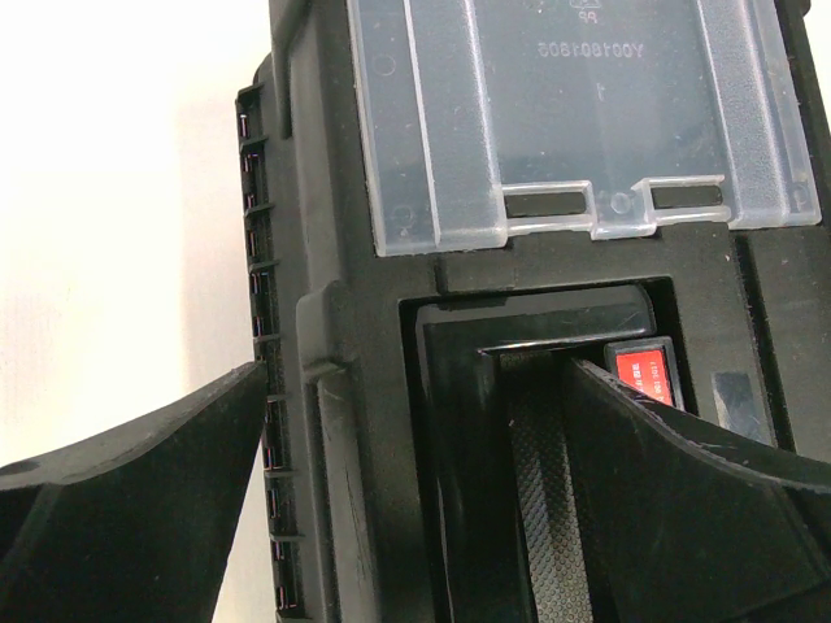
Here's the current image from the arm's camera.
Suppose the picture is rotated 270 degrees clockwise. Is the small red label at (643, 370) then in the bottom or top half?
top
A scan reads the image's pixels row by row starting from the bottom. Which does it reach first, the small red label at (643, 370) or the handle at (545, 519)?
the handle
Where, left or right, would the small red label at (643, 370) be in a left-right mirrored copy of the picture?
left
